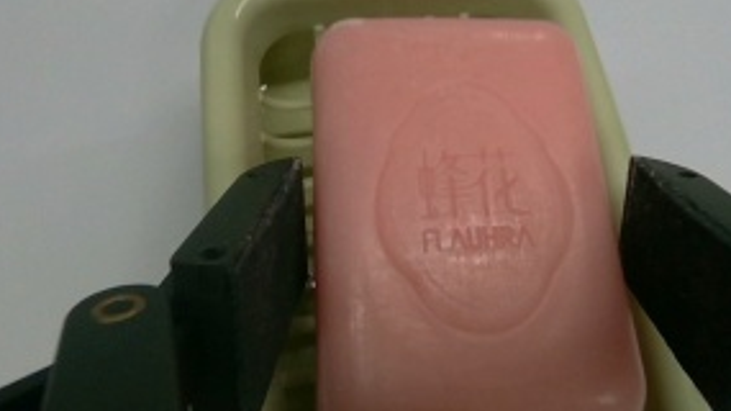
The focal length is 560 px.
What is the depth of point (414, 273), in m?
0.08
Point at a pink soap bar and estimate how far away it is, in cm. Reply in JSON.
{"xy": [478, 353], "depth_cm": 7.8}
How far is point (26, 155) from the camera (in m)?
0.13
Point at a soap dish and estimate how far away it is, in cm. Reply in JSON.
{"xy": [275, 11], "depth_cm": 12.1}
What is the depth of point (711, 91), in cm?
15.9
